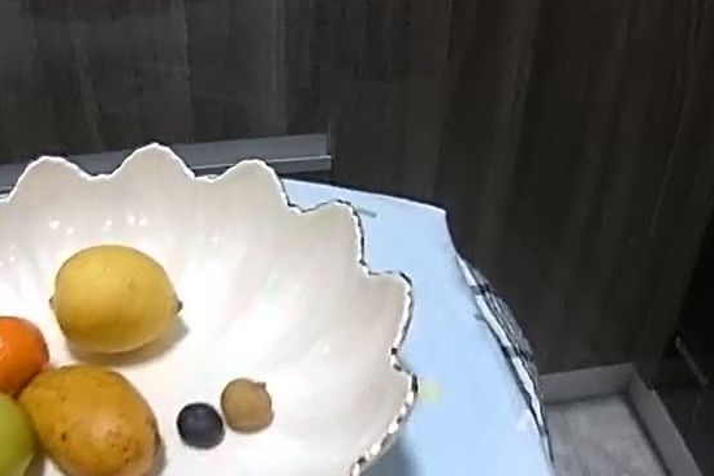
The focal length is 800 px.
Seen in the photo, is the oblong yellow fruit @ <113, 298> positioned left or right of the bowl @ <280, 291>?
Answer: left
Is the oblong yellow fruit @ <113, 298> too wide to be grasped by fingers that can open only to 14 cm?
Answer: no
